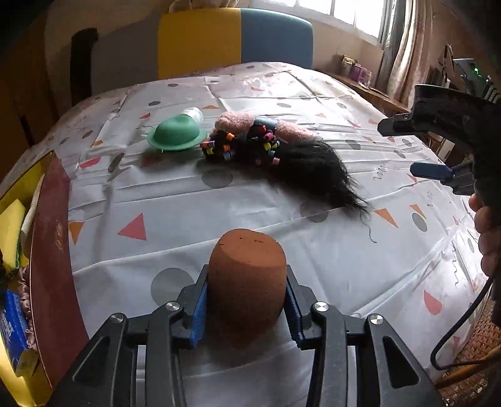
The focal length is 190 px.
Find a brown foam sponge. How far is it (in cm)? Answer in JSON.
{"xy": [247, 279], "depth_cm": 8.5}
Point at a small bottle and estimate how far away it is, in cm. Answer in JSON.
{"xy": [194, 114], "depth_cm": 21.9}
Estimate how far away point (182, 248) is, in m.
0.137
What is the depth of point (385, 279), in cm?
13.0
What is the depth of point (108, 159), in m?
0.207
